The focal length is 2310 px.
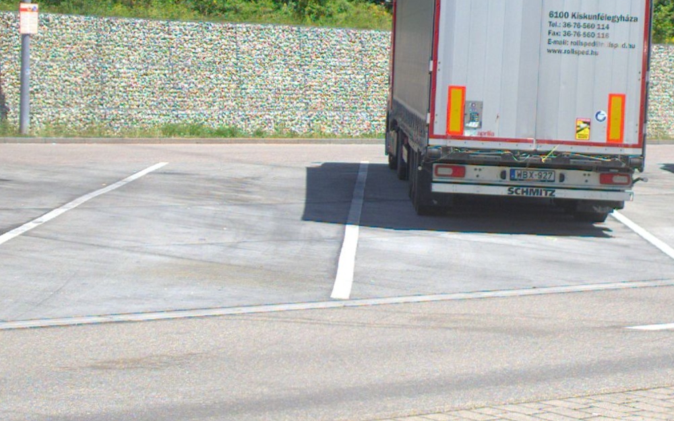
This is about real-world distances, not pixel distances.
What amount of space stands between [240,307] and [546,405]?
7700 mm

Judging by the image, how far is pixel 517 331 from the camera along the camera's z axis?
16.2 m

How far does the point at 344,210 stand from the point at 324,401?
1768cm

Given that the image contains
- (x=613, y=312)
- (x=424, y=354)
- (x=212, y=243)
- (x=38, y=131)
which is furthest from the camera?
(x=38, y=131)

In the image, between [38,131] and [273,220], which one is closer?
[273,220]

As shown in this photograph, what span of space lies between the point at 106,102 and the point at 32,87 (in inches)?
76.6

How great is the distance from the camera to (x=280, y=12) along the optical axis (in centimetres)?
5661

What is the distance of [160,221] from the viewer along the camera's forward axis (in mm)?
26247

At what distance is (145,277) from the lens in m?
20.1

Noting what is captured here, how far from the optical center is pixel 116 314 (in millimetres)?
17320

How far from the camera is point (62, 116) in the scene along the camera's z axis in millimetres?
49134

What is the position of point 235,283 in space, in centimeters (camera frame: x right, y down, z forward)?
(-87, 62, 1987)

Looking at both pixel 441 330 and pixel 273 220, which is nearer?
pixel 441 330

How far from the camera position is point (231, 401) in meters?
11.8

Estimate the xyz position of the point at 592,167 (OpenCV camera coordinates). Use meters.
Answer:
(3.16, -0.53, 28.51)

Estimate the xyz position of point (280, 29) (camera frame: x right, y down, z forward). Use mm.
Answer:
(-1304, -4175, 53744)

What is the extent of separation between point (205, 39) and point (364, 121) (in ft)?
16.5

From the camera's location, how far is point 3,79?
48263mm

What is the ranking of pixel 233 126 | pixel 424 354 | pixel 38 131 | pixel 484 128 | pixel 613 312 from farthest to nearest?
pixel 233 126
pixel 38 131
pixel 484 128
pixel 613 312
pixel 424 354

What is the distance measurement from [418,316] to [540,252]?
22.2 ft

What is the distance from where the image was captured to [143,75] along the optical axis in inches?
2002

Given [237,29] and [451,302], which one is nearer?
[451,302]

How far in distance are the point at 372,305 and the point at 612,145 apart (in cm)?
876
